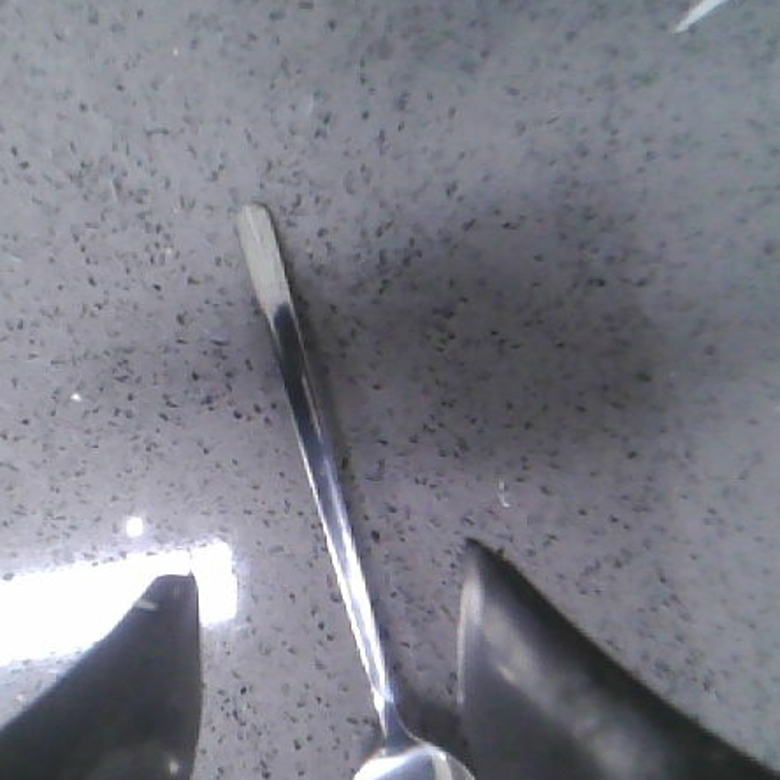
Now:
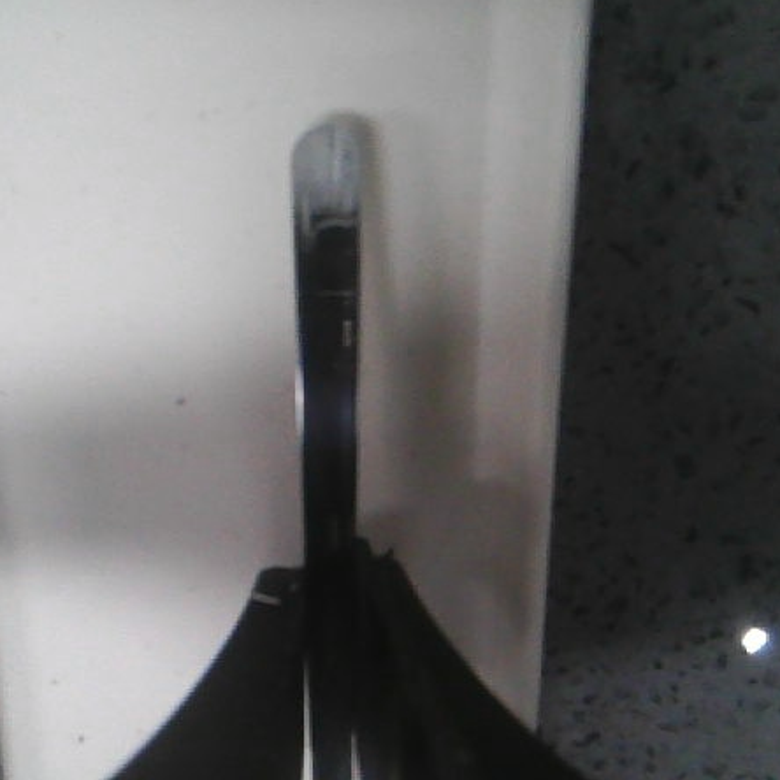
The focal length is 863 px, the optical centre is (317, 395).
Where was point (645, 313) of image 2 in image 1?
out of view
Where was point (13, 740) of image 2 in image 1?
out of view
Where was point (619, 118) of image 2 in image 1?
out of view
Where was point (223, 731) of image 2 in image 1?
on the gripper
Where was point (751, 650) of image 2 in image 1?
out of view
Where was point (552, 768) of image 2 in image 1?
on the gripper
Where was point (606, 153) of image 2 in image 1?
out of view
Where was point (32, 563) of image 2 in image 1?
out of view
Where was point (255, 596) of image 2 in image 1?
on the gripper
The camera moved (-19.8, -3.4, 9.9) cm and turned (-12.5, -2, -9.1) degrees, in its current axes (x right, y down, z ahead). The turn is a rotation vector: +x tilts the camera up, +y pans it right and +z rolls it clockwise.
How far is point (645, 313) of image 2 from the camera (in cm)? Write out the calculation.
Same point in image 1: out of view, so can't triangulate
Depth: about 12.2 cm
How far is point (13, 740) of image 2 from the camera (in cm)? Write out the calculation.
Same point in image 1: out of view, so can't triangulate
Depth: about 14.0 cm
